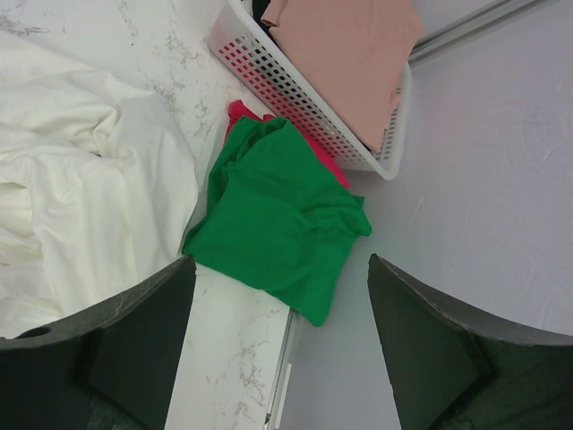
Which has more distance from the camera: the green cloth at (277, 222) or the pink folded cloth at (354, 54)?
the pink folded cloth

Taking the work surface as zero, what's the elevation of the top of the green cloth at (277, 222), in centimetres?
7.7 centimeters

